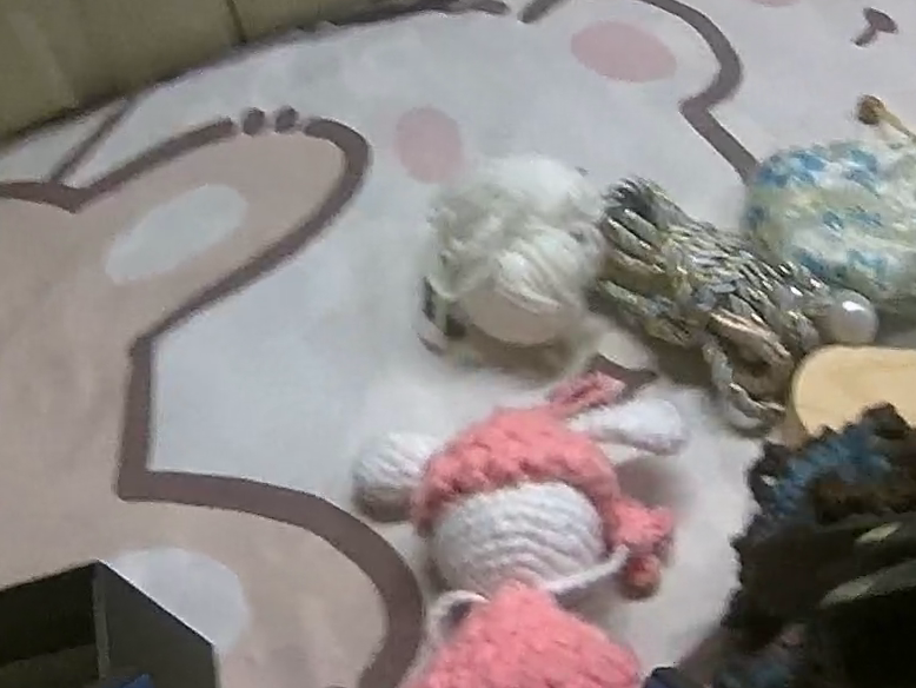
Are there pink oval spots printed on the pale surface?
Yes, there are.

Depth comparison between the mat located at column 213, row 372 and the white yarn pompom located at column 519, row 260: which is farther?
mat

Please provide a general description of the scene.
Several yarn and crocheted items lie on a pale surface printed with cartoon animal shapes in thick brown outlines. Among them are a pink and white crocheted figure, a fluffy white bundle and a twisted multicoloured skein. Dark objects occupy the lower corners of the view.

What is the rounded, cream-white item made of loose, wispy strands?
It appears to be a ball of white yarn.

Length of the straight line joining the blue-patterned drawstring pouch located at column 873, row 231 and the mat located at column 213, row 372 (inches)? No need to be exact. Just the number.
9

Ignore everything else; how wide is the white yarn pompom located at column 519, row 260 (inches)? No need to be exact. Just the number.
2

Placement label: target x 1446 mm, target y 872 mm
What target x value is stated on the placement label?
1446 mm

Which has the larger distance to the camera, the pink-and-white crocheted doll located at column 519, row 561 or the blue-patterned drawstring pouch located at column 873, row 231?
blue-patterned drawstring pouch

